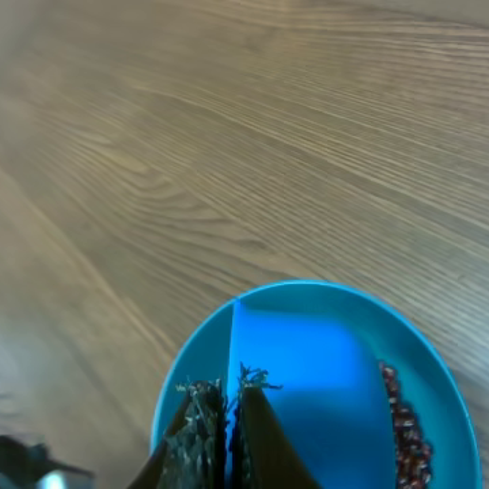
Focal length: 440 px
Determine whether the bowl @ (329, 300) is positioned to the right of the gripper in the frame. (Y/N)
Y.
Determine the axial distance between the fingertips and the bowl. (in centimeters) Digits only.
14.0
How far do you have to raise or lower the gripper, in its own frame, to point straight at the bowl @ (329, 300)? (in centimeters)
down: 6.1
